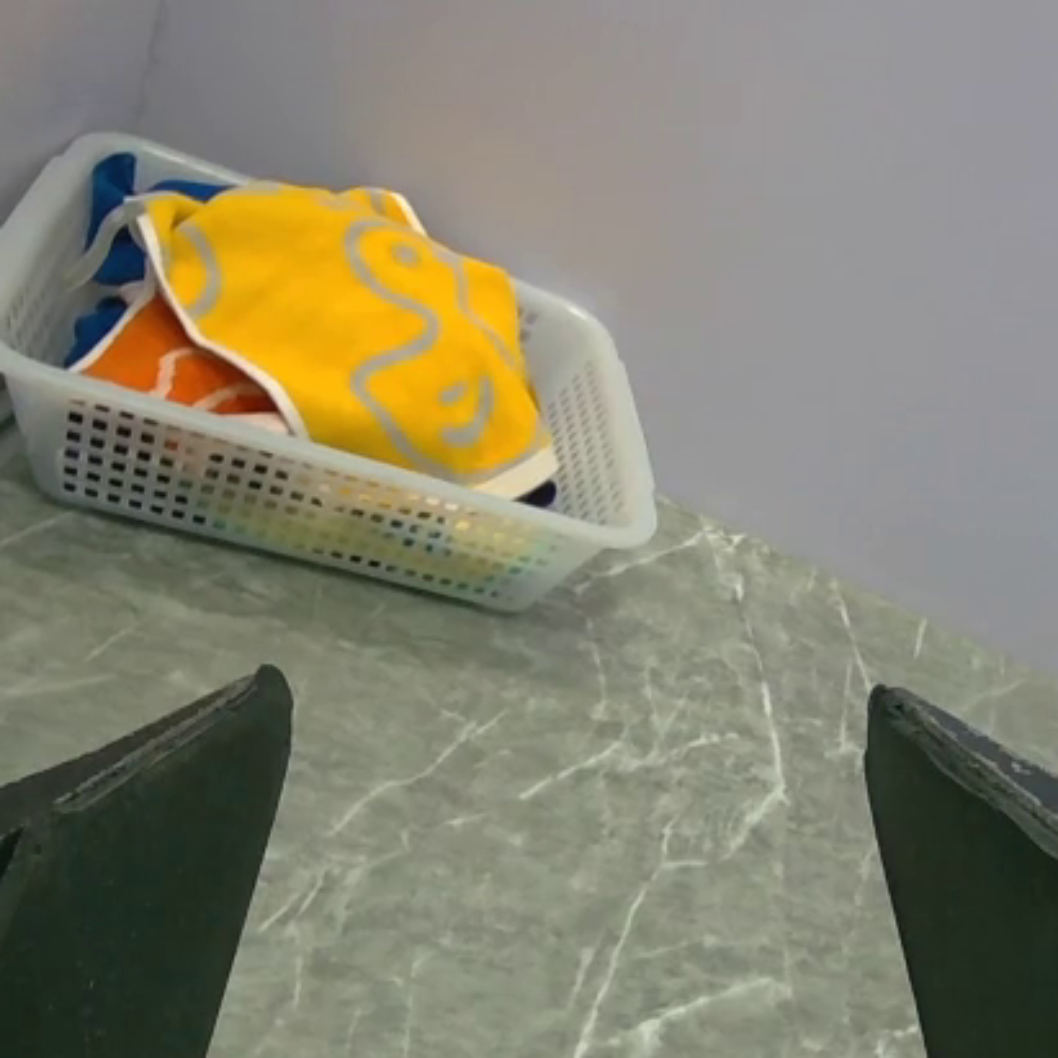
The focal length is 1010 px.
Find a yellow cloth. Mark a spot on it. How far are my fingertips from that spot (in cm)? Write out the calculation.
Where the fingertips would meet: at (574, 703), depth ≈ 14.9 cm
Yellow cloth: at (379, 338), depth ≈ 53.3 cm
Ahead = object depth − fingertip depth = 53.3 − 14.9 = 38.4 cm
Right of the fingertips ≈ -11.8 cm
Down from the fingertips ≈ -14.7 cm
Distance = √(ahead² + right² + down²) = √(38.4² + (-11.8)² + (-14.7)²) = 42.8 cm
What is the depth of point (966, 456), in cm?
76.4
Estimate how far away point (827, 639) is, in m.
0.76
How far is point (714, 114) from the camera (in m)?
0.64
